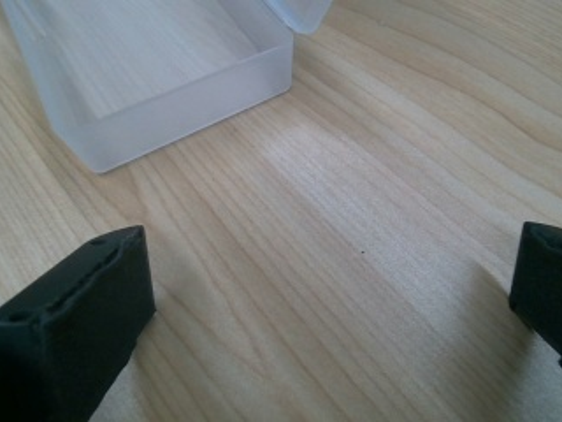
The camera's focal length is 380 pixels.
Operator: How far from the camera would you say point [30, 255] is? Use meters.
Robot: 0.106 m
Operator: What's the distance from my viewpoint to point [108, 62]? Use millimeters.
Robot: 140 mm
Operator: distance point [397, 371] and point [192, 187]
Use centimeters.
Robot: 7.4 cm
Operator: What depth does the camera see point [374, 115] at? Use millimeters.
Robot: 123 mm
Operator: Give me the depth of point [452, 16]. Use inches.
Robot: 5.7 in
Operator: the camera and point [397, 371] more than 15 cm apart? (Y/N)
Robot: N
